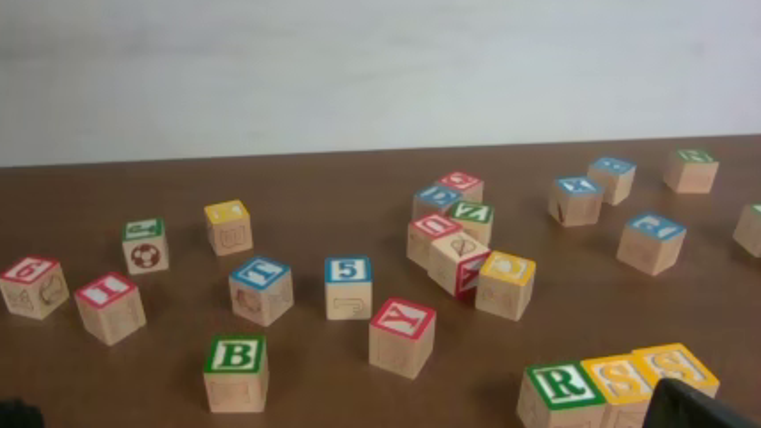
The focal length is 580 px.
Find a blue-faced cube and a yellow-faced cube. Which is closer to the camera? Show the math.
Blue-faced cube: pixel (263, 277), depth ≈ 37.6 cm
Yellow-faced cube: pixel (227, 215), depth ≈ 45.1 cm
Depths: 37.6 < 45.1
Closer: blue-faced cube
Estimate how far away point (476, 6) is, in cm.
55.8
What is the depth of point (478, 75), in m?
0.592
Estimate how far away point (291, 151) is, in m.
0.631
